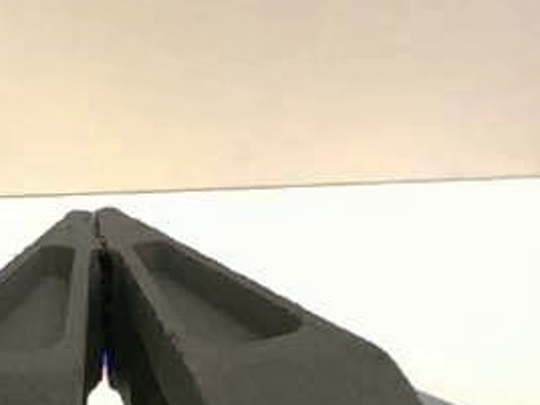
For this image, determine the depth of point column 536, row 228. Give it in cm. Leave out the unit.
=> 71.1
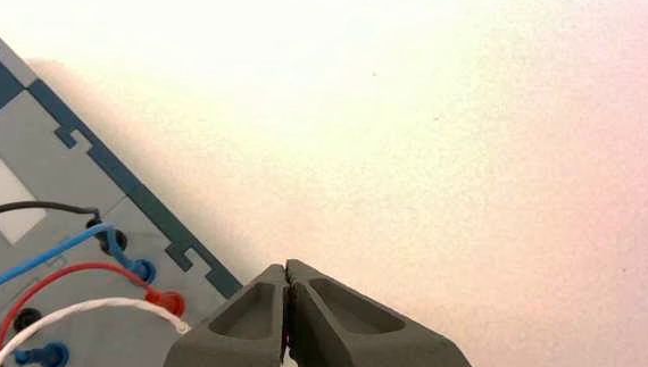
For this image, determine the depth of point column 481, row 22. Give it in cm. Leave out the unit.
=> 39.0
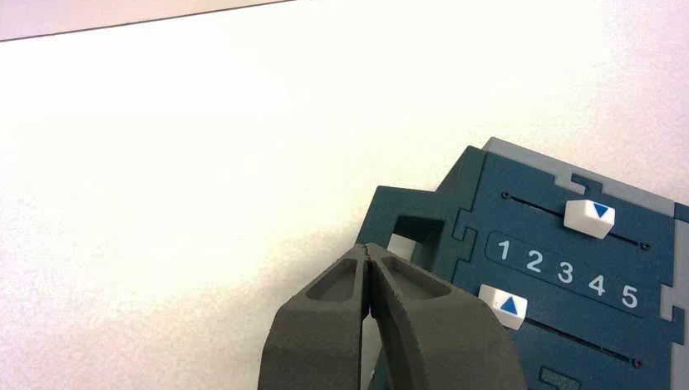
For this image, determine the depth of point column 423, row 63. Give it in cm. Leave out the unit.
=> 32.0
